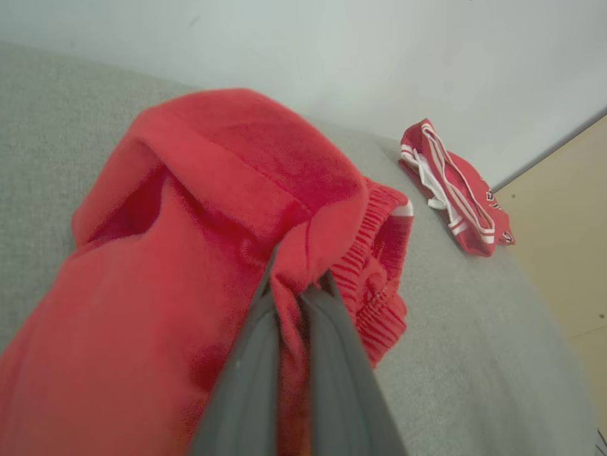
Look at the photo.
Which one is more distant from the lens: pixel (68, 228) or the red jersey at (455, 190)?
The red jersey at (455, 190).
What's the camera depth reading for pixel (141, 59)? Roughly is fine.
15 inches.
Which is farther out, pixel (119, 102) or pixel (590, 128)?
Pixel (590, 128).
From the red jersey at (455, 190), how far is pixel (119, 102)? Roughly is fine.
14 inches.
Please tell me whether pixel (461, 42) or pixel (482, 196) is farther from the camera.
Pixel (461, 42).
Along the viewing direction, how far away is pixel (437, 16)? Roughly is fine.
20 inches.
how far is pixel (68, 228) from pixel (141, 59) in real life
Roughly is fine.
13 inches.
